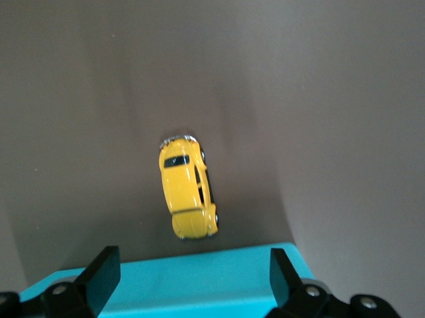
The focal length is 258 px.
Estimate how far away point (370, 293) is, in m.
0.268
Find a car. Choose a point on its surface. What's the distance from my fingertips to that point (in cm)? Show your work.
Where the fingertips would meet: pixel (197, 253), depth ≈ 16.4 cm
Car: pixel (187, 189), depth ≈ 24.6 cm
Ahead = object depth - fingertip depth = 24.6 - 16.4 = 8.2 cm
Right of the fingertips ≈ -1.5 cm
Down from the fingertips ≈ -3.1 cm
Straight-line distance = sqrt(ahead^2 + right^2 + down^2) = sqrt(8.2^2 + (-1.5)^2 + (-3.1)^2) = 8.9 cm
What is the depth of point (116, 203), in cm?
29.0
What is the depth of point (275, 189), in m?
0.266
